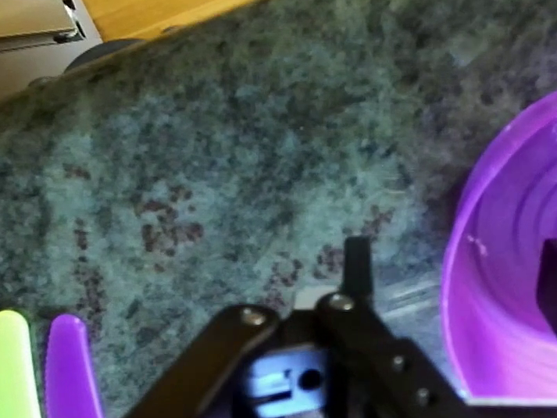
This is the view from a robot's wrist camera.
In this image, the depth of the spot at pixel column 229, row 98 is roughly 179 mm.
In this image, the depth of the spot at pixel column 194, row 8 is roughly 1069 mm.
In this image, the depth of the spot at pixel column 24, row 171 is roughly 195 mm.
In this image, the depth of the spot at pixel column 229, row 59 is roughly 175 mm.
